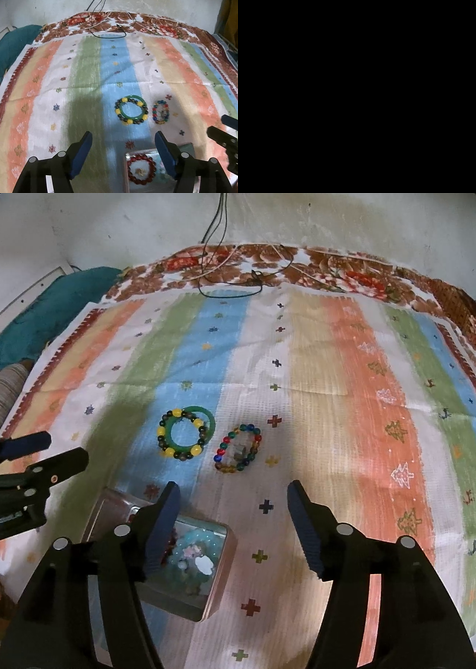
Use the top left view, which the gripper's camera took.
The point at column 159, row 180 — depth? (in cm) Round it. Roughly 17 cm.
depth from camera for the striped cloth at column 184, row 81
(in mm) It's about 363 mm away.
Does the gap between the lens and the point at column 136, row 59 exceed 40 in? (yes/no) no
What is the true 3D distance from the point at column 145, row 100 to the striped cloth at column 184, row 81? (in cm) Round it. Around 20 cm, point to point.
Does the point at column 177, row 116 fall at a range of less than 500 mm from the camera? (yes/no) yes
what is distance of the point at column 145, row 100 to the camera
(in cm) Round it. About 30 cm.
